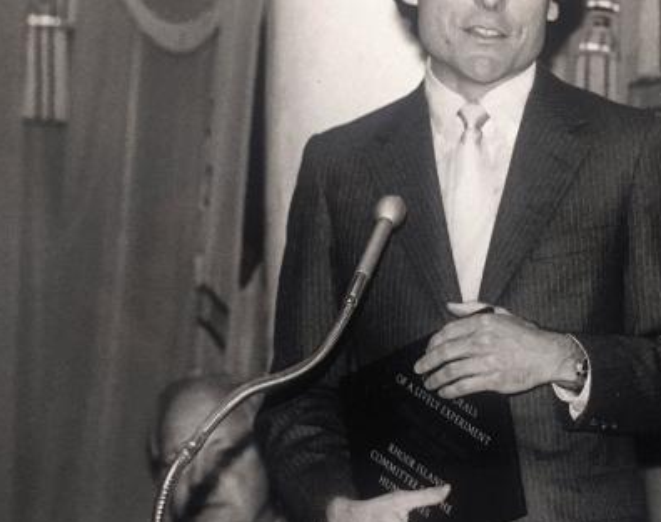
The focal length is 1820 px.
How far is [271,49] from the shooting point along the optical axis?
172 inches

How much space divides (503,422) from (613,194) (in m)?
0.57

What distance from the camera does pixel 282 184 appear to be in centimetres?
433

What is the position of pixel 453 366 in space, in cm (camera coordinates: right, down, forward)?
(27, 23, 403)

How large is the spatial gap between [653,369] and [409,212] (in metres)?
0.65

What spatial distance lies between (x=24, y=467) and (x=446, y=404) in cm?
108

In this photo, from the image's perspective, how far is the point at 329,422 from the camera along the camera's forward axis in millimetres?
4058

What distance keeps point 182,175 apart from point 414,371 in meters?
0.81

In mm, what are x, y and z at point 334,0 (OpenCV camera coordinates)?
(10, -613, 4275)

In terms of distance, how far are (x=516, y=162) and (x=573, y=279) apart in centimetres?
32

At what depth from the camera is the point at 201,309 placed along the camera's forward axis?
4.40 metres

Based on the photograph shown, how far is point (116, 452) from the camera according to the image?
4.40 metres

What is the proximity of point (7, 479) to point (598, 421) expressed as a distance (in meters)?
1.42

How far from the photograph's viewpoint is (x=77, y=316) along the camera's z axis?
4420 mm

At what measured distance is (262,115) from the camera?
14.4 feet

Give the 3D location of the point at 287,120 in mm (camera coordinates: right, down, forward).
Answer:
(-101, -334, 4326)

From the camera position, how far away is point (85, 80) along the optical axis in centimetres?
446

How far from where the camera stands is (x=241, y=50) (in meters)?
4.41
